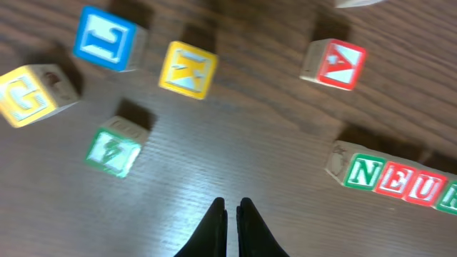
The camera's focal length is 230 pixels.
Ignore everything else; how wide is the green cube @ (119, 140)? Measure in centimeters. Leave out the unit.
3.0
Width of the yellow cube @ (191, 63) greater than 1 cm? (yes/no)
yes
what's the real distance the red-faced cube @ (335, 57) to the yellow cube @ (191, 63)
Measure in centimeters. Leave out the unit.
9.7
Range to the green cube @ (119, 140)? Measure in centimeters. Leave out the unit.
15.6
To pick up the red-faced cube @ (335, 57), how wide is it across? Measure in centimeters. Leave out the unit.
4.0
